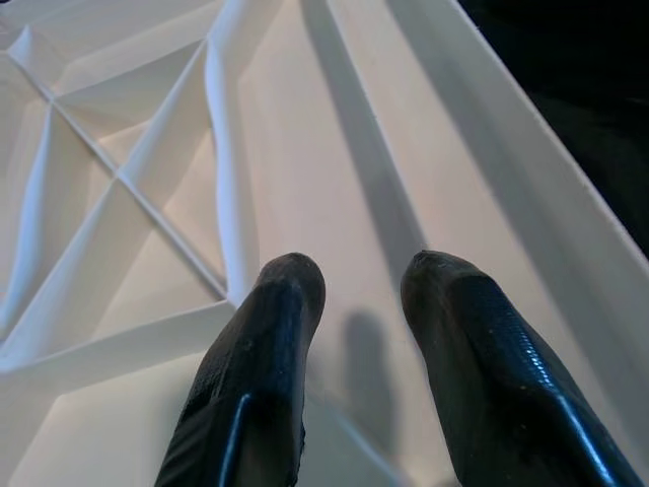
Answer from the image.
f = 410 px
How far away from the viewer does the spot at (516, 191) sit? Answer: Roughly 5.3 inches
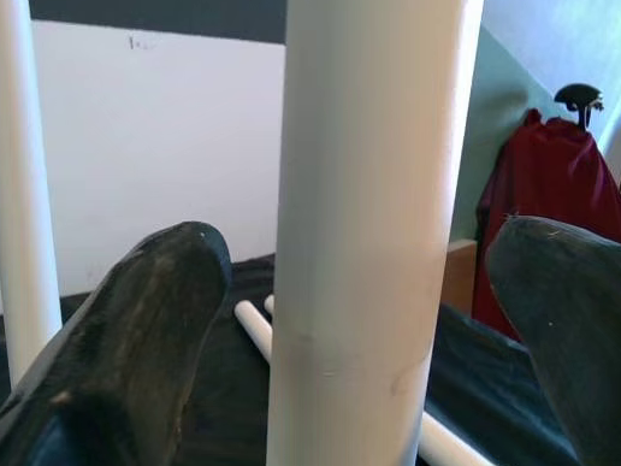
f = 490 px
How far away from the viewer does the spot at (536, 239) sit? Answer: Roughly 3.4 inches
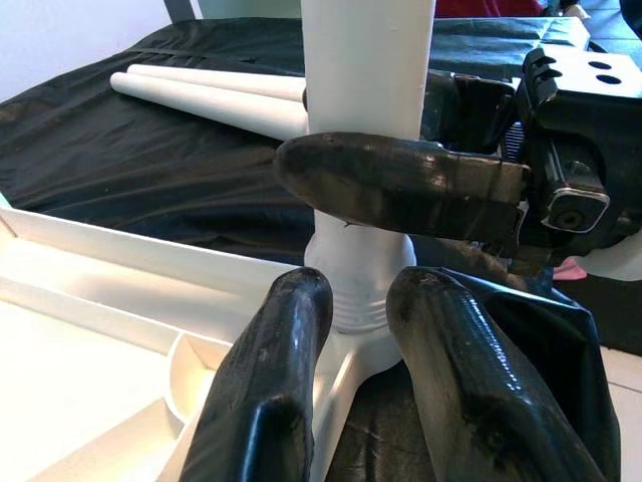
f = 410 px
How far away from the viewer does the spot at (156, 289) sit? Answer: Roughly 8.7 inches
